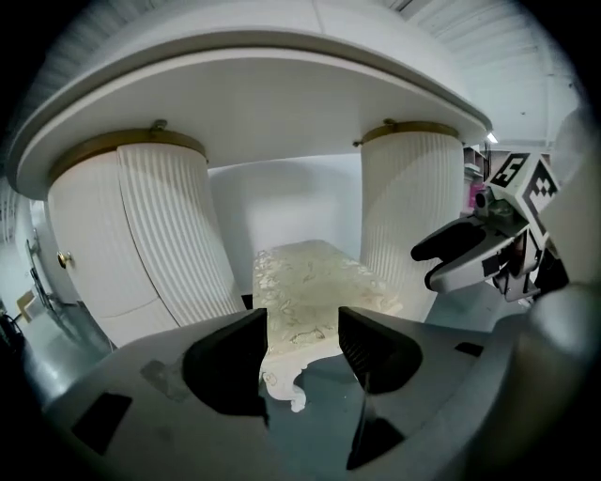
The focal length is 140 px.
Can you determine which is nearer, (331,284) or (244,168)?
(331,284)

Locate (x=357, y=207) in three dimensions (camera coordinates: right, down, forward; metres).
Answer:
(0.279, -0.169, 0.698)

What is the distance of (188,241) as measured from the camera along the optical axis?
21.9 centimetres

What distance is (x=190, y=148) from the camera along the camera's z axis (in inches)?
8.23

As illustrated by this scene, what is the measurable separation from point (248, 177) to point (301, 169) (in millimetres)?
238

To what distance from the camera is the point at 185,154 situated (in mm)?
197

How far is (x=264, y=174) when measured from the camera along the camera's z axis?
57.6 centimetres

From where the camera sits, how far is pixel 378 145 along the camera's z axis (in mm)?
294

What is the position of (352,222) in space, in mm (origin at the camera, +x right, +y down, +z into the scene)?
(260, -93, 723)

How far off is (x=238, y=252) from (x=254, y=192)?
304 mm

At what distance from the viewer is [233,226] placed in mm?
627

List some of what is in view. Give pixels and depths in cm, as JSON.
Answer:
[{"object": "stool", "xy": [305, 296], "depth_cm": 23.6}]

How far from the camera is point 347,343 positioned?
76 mm

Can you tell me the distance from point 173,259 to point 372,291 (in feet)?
1.13

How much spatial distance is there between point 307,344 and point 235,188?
627 mm

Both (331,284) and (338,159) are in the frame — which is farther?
(338,159)

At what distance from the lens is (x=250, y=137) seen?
0.893 feet

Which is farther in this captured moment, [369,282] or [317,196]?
[317,196]
